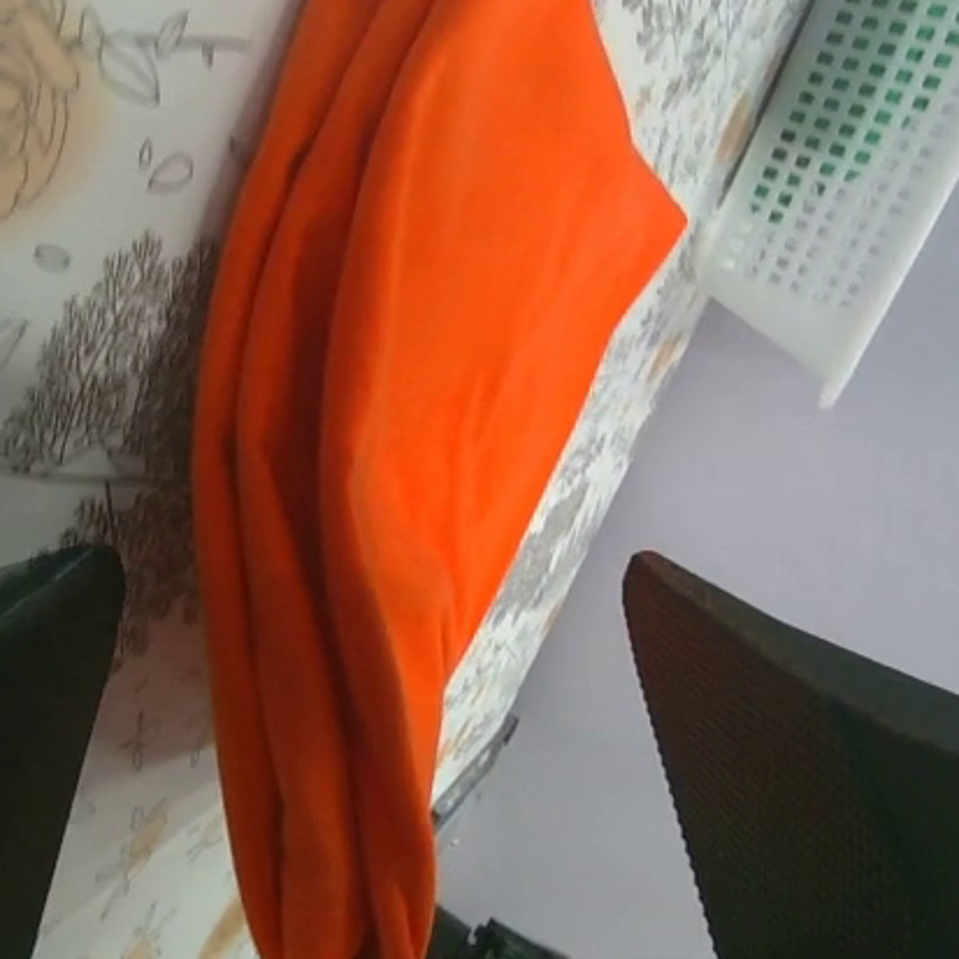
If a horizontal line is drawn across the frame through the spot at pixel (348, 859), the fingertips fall above it.
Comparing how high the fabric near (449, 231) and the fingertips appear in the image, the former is higher.
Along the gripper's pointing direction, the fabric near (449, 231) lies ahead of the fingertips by 55 mm.
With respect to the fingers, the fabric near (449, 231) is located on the right.
